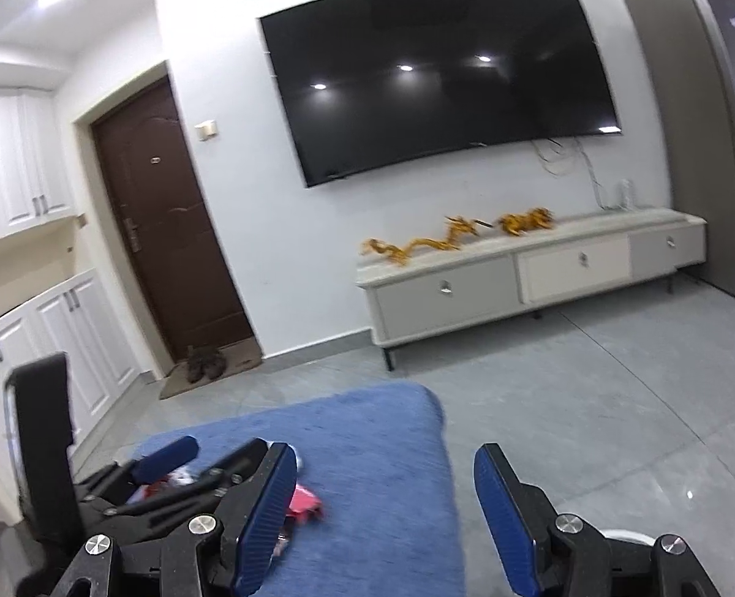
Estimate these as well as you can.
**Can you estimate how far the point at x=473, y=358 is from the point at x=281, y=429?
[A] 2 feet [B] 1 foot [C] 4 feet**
C

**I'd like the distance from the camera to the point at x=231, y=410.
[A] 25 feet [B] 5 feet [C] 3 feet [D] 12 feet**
B

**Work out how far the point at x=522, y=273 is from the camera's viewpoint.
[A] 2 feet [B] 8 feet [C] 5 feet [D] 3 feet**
C

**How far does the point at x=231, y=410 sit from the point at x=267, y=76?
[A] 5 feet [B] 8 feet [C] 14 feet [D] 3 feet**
A

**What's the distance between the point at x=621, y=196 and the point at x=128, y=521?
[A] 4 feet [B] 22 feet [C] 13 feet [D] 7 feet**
D

